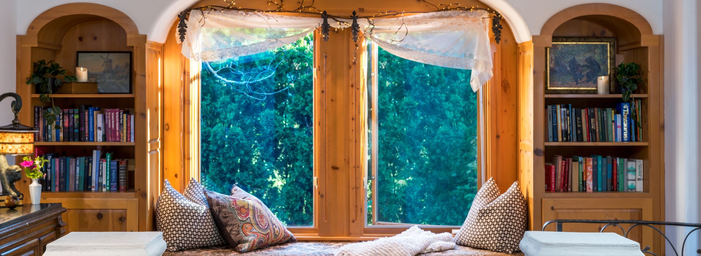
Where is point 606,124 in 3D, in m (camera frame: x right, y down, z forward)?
(1.68, -0.02, 3.69)

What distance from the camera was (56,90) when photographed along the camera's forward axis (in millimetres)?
3627

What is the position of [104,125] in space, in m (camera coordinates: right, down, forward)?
(-1.59, -0.01, 3.63)

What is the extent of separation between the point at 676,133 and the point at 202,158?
3.15m

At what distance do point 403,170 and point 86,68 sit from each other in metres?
2.25

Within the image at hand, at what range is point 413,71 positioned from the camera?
393 cm

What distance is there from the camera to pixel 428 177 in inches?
156

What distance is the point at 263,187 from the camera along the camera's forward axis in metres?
3.96

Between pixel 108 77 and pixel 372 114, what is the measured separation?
1.80 metres

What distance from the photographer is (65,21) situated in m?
3.68

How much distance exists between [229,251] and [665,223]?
230 centimetres

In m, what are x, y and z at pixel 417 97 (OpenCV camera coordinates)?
(0.47, -0.21, 3.94)

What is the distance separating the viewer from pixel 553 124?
12.1 feet

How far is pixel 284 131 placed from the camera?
3.94 meters

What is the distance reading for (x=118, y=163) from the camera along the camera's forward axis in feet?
12.1

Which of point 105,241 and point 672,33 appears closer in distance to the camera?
point 105,241

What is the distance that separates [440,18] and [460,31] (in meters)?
0.16

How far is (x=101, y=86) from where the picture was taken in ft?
12.3

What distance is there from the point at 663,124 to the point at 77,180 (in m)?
3.82

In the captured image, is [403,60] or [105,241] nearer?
[105,241]
